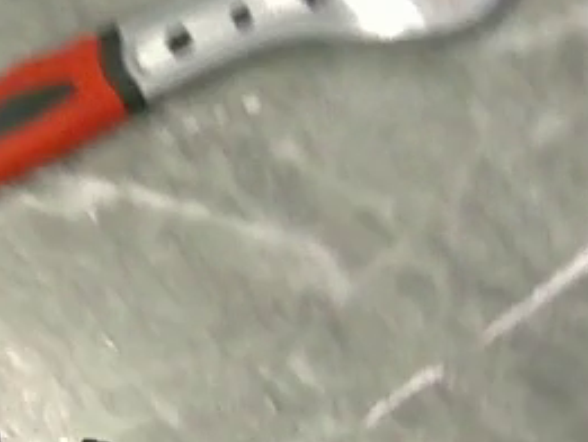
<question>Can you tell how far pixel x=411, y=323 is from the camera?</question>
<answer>Approx. 308 mm.</answer>
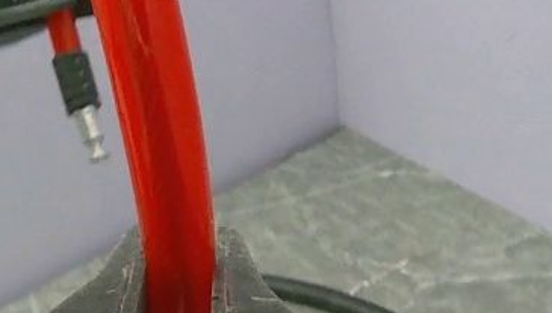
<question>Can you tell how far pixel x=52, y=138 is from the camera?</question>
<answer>Approx. 799 mm.</answer>
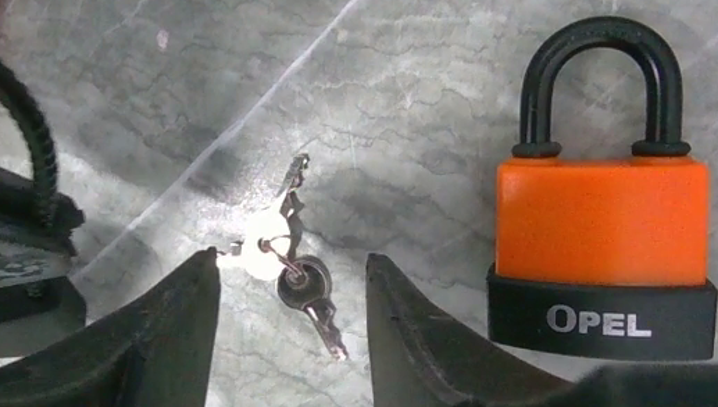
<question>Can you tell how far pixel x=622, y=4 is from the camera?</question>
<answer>Approx. 137 mm.</answer>
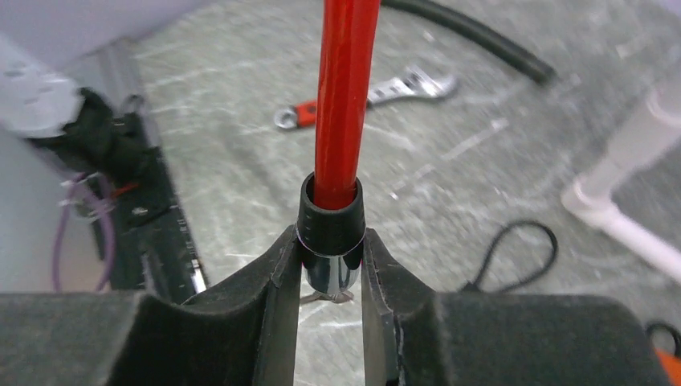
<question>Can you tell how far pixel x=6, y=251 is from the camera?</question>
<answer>Approx. 510 mm.</answer>
